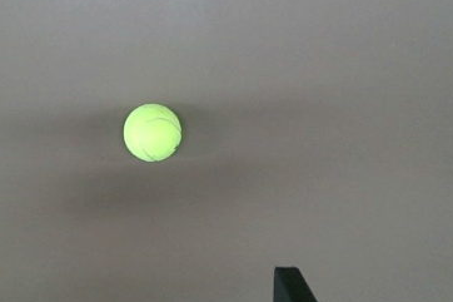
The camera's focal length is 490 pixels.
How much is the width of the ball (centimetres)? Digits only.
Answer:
6.6
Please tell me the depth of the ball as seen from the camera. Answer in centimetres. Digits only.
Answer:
53.6
